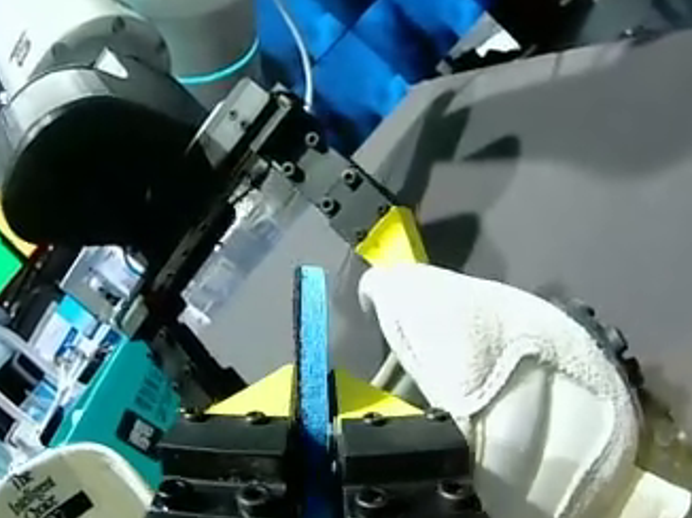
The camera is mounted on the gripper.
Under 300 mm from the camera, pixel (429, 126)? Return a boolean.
false
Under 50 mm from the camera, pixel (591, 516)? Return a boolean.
false
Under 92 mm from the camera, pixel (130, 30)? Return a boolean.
false
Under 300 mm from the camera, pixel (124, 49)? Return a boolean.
true
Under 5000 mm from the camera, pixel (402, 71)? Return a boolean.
true
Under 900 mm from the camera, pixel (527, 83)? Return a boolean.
true
